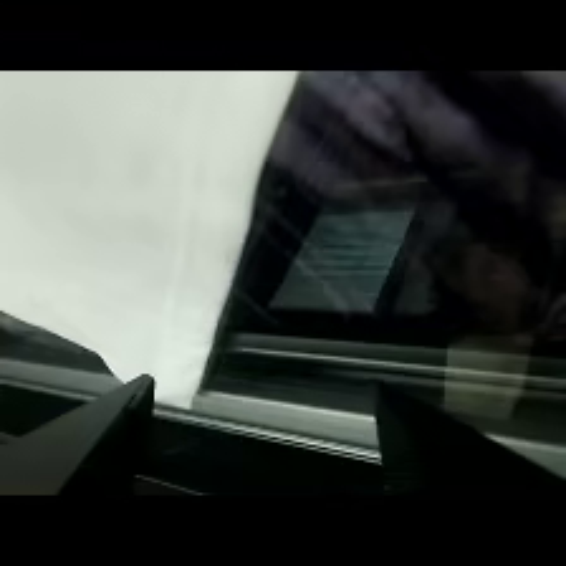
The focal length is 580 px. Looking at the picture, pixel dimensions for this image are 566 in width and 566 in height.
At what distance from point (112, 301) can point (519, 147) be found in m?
0.19

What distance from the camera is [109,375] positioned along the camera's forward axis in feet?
1.11

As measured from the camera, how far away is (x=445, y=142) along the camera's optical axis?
0.14 m

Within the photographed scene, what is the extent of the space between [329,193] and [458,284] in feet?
0.15

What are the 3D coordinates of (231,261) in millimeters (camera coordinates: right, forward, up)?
(-6, 211, 19)

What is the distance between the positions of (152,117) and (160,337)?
0.13 m

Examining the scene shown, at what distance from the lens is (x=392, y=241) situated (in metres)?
0.17

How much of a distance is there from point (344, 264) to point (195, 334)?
0.313 ft

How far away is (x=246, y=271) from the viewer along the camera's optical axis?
0.21m

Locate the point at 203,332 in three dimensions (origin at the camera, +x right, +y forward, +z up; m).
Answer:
(-0.019, 0.256, -0.008)

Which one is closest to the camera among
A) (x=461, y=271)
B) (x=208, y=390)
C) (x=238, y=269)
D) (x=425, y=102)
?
(x=425, y=102)

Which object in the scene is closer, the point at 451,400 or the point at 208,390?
the point at 451,400

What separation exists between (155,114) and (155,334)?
0.13 meters

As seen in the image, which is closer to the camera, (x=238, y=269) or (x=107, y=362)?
(x=238, y=269)

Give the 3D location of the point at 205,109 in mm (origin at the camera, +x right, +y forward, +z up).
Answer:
(-12, 163, 58)

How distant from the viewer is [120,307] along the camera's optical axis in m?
0.27

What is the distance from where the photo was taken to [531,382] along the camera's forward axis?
7.52 inches

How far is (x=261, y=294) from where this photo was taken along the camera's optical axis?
0.715 ft

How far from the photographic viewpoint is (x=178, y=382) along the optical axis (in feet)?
1.00

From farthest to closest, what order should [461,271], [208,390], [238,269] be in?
[208,390], [238,269], [461,271]

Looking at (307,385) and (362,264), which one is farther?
(307,385)

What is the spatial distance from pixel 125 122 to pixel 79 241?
0.252 feet

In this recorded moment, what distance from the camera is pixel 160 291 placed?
24.7 cm
